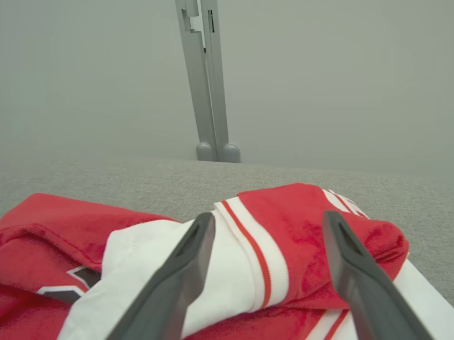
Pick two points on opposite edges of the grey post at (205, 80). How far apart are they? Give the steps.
Physical size ≈ 7.4 cm
Edges: (189, 83), (223, 78)
Apparent size = √((223 − 189)² + (83 − 78)²) = 34 px
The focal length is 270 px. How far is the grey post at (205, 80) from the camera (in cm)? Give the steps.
Depth = focal length × physical size / apparent size = 270 × 7.4 / 34 = 58.8 cm
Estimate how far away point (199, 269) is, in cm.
8.6
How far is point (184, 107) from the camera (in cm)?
60.5
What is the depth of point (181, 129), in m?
0.642
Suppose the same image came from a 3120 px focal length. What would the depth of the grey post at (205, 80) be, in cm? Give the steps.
Depth = focal length × physical size / apparent size = 3120 × 7.4 / 34 = 679.1 cm
